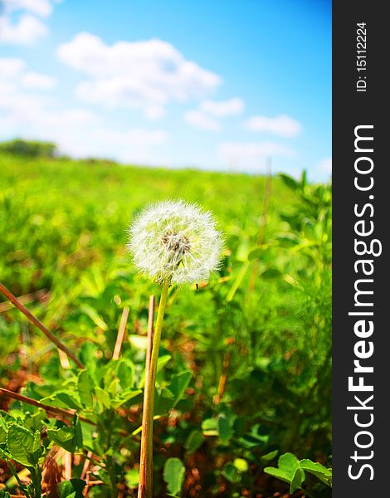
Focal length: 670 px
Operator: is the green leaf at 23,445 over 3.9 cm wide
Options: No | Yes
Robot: No
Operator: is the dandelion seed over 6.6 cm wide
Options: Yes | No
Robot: No
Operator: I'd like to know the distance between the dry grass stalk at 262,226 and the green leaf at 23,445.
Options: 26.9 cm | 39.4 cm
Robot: 26.9 cm
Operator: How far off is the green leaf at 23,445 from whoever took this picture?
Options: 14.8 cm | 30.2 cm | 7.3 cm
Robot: 30.2 cm
